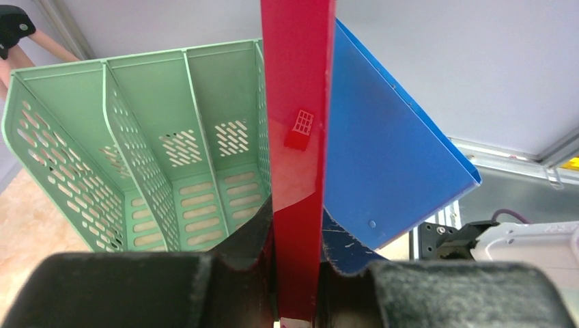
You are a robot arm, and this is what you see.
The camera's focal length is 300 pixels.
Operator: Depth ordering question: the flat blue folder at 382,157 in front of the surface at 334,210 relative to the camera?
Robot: Yes.
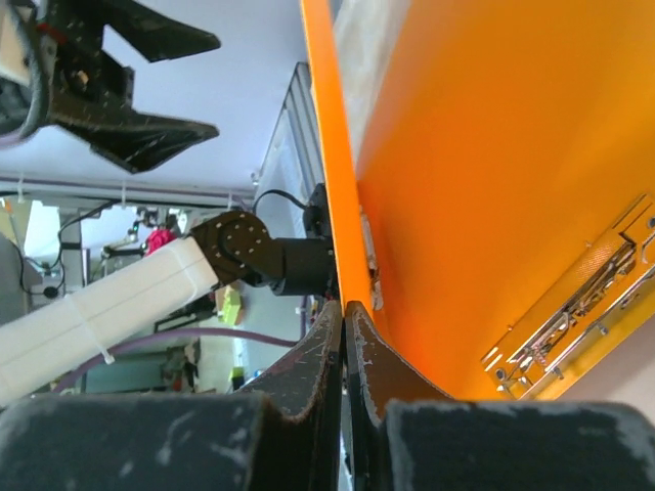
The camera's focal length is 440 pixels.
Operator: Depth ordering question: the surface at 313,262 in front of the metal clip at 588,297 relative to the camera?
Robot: No.
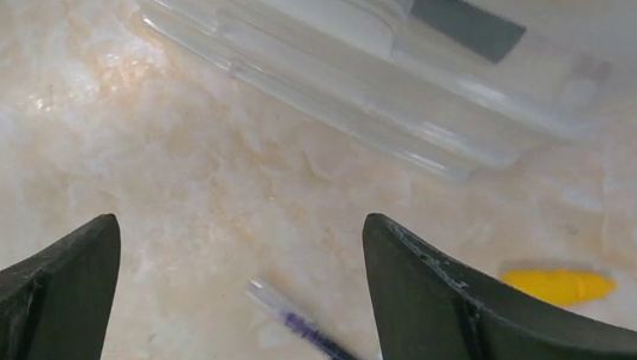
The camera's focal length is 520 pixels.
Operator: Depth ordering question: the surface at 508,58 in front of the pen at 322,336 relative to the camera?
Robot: Yes.
